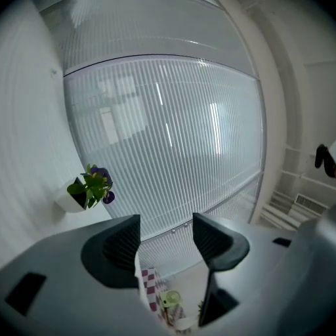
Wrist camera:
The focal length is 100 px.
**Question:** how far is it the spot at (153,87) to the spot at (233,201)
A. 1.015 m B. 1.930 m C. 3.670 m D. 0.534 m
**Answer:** A

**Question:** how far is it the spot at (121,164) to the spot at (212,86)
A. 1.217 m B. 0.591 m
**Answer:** B

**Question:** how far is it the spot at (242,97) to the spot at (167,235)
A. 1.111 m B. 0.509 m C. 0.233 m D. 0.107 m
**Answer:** A

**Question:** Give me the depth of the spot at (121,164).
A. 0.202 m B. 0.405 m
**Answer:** B

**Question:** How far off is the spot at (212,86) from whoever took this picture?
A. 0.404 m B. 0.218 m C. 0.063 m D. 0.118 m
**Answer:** A

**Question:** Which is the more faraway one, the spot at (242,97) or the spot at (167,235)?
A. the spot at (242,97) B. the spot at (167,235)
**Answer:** B

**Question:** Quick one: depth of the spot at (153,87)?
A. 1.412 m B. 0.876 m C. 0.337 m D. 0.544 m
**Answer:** C

